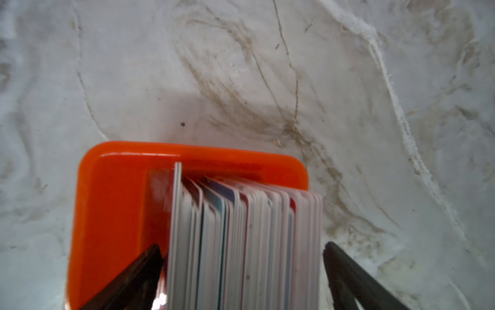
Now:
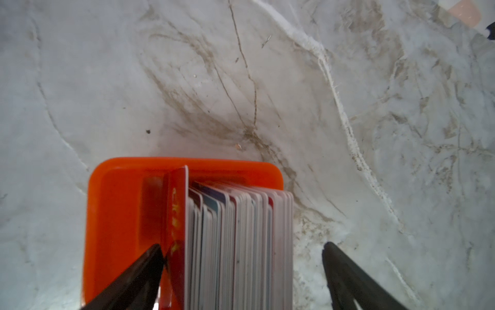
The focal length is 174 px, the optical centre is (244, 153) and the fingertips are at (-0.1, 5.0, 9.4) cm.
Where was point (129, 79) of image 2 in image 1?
[165, 68]
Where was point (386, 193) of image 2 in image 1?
[450, 202]
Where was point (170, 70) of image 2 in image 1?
[206, 58]
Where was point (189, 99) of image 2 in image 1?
[225, 89]
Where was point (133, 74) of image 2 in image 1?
[169, 63]
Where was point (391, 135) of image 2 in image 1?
[458, 133]
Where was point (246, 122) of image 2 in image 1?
[286, 116]
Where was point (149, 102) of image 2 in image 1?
[185, 93]
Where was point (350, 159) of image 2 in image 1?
[406, 161]
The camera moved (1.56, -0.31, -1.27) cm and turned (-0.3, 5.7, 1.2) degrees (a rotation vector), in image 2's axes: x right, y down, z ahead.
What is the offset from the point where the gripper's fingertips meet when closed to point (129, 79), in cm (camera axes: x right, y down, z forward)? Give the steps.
Same point in image 1: (165, 68)
Lens distortion: small
With the camera's turn undone = (165, 68) rotated by (0.3, -5.7, -1.2) degrees = (141, 64)
Disparity in y = 64 - 79 = -15 px
Pixels from centre = 64 - 153 = -89 px
Depth = (focal length * move down - pixels from centre * move ahead) / disparity = (174 * (-0.31) - (-89) * (-1.27)) / (-15) = (-53.94 - 113.03) / (-15) = -166.97 / (-15) = 11.1 cm
Right of the camera ~ -7.3 cm
Down from the camera ~ -4.4 cm
Offset = (right, down, depth) - fingertips = (-7.3, -4.4, 11.1) - (-0.1, 5.0, 9.4) = (-7.2, -9.4, 1.7) cm
If I closed now, would that point be between the fingertips? no
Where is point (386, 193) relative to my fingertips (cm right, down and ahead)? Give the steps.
Same point in image 1: (450, 202)
Lens distortion: small
With the camera's turn undone = (450, 202) rotated by (0.3, -5.7, -1.2) degrees = (413, 192)
Disparity in x = 413 - 386 = 27 px
Pixels from centre = 413 - 244 = 169 px
Depth = (focal length * move right - pixels from centre * move ahead) / disparity = (174 * 1.56 - 169 * (-1.27)) / 27 = (271.44 - (-214.63)) / 27 = 486.07 / 27 = 18.0 cm
Right of the camera ~ 14.8 cm
Down from the camera ~ 3.8 cm
Offset = (right, down, depth) - fingertips = (14.8, 3.8, 18.0) - (-0.1, 5.0, 9.4) = (14.9, -1.2, 8.6) cm
If I closed now, would that point be between the fingertips? no
